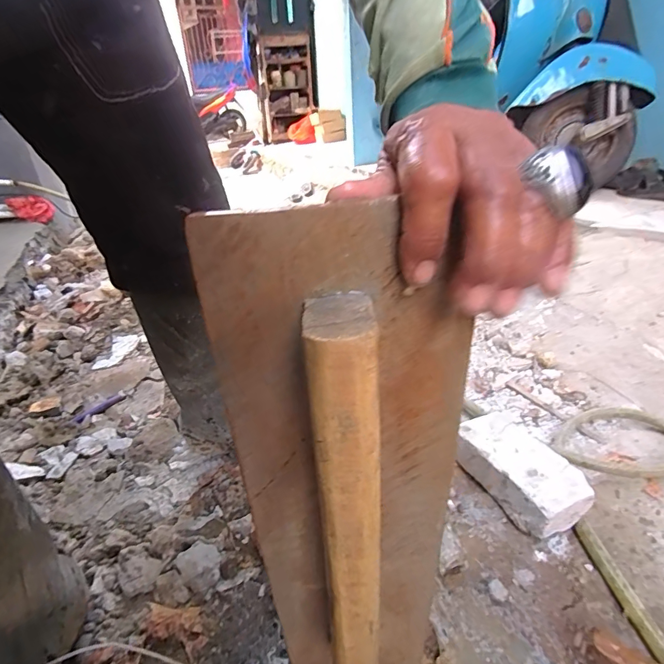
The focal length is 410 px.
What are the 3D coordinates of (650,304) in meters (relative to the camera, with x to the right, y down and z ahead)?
(0.809, -0.065, 1.107)

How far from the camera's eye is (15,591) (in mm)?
349

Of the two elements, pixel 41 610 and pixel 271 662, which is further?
pixel 271 662

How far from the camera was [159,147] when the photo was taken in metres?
0.426

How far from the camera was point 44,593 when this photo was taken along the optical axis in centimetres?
38.4

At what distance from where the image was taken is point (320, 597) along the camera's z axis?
329 millimetres

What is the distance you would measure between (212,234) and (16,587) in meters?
0.401

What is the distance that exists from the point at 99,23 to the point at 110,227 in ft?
0.623

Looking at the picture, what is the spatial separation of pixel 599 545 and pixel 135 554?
0.658m

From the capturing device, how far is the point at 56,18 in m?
0.347

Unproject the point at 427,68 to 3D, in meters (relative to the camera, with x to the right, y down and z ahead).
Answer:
(0.057, -0.161, 0.265)

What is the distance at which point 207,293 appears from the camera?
0.218m

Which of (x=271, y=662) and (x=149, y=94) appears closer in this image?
(x=149, y=94)

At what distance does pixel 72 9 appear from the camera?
1.157 feet

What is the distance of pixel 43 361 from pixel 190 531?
76.5 centimetres

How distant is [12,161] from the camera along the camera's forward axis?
196.4 centimetres

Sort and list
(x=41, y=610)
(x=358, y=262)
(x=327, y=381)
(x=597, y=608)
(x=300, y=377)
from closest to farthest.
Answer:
(x=327, y=381) < (x=358, y=262) < (x=300, y=377) < (x=41, y=610) < (x=597, y=608)

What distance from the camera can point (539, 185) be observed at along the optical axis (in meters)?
0.195

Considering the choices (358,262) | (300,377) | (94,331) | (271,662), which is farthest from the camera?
(94,331)

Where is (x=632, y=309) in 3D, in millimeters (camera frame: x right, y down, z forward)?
(774, -53, 1121)

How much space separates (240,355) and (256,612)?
0.462m

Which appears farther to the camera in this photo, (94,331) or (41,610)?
(94,331)

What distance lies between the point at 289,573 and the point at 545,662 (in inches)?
15.13
